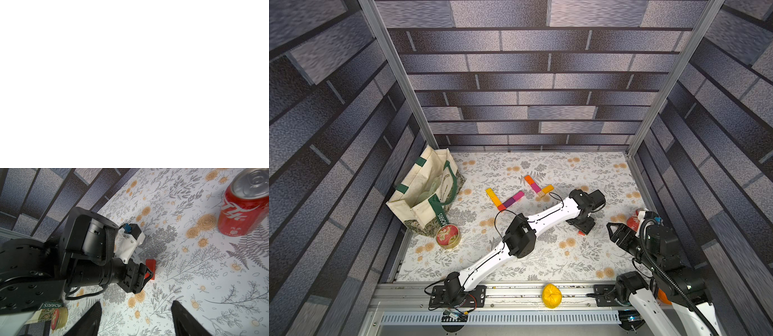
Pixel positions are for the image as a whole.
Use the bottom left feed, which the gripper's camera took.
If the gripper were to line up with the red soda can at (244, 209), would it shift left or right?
Right
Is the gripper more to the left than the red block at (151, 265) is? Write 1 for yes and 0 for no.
1
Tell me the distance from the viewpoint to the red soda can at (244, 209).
Approx. 5.9 in
